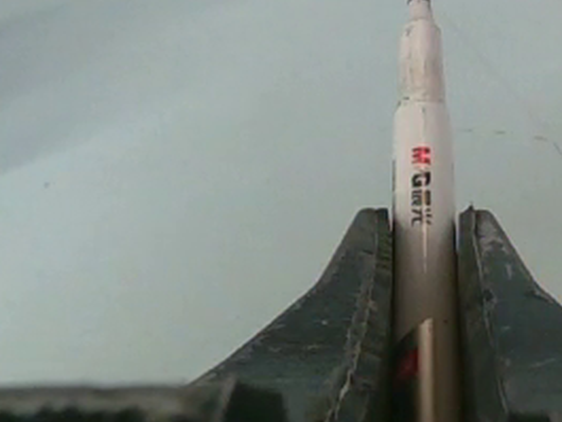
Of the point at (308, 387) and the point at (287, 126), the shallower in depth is the point at (308, 387).
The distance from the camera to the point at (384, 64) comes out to 45.3 cm.
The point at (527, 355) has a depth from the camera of 8.5 cm.
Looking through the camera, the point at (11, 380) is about 38.4 cm away.
